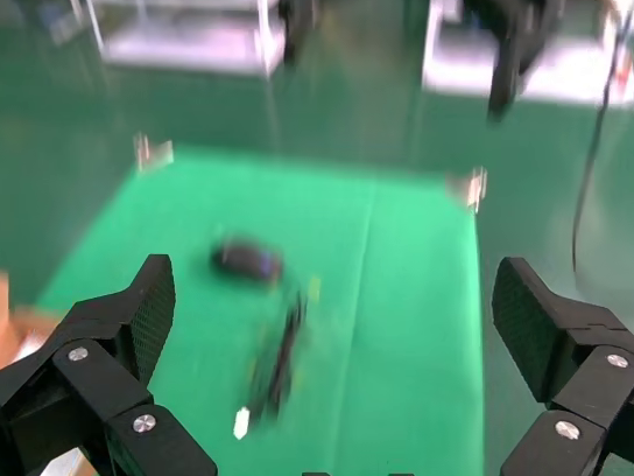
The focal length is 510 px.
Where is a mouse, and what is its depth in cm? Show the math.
Position in the image: (246, 260)
Edge pixels: (212, 253), (284, 268)
Span in the image = sqrt((284 - 212)**2 + (268 - 253)**2) = 74 px
Actual span ~ 9.2 cm
Distance = focal length * actual span / span in the image = 510 * 9.2 / 74 = 63.4 cm
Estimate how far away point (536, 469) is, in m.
0.077
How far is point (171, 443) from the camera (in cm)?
8.2
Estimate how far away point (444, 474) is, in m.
0.471
